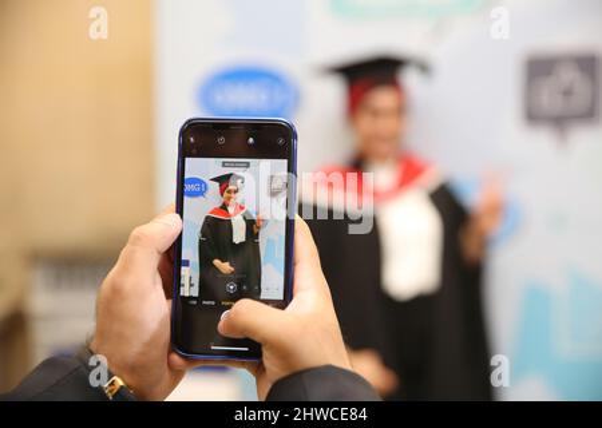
Q1. Distance from the point at (285, 265) to the wristwatch at (113, 383)? Give it in cm.
A1. 13.1cm

Q2. Distance from the smartphone at (230, 228) to the point at (139, 363)? Give it in cm.
A2. 10.5cm

Q3. Distance from the point at (280, 288) to the point at (264, 264)? Give it in cm.
A3. 1.8cm

Q4. Estimate how far from the lens the wristwatch at (113, 383) is. Give it in cm.
A4. 63.4cm

Q5. Tell me how far into the scene the smartphone at (230, 228) sits, measured from the camera. Give it in cm.
A5. 64.2cm

Q6. Is distance camera to the point at (264, 264) smaller than 100cm? Write 1 for yes and 0 for no.
A6. 1

Q7. what depth is the point at (139, 363) at
Give it in cm.
A7. 64.6cm

